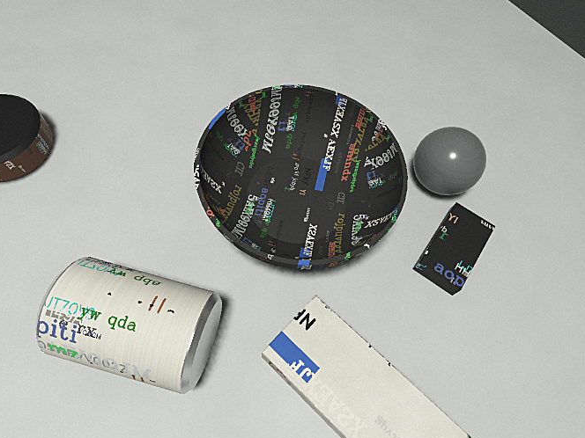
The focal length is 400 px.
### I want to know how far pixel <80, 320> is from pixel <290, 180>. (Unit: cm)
Approx. 22.2 centimetres.

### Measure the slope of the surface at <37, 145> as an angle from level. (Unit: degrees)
Approx. 90°.

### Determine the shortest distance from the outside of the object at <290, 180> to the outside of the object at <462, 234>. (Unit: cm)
Approx. 4.8 centimetres.

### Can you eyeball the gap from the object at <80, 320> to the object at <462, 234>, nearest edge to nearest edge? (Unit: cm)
Approx. 17.7 centimetres.

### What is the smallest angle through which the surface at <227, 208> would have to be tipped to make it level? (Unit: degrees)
Approx. 46°.

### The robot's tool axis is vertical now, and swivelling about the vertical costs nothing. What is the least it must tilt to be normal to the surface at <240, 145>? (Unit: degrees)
Approx. 49°.

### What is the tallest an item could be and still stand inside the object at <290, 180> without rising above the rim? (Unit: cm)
Approx. 5.9 centimetres.

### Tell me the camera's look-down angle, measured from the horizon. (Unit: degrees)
Approx. 63°.

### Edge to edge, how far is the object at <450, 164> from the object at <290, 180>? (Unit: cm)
Approx. 3.0 centimetres.

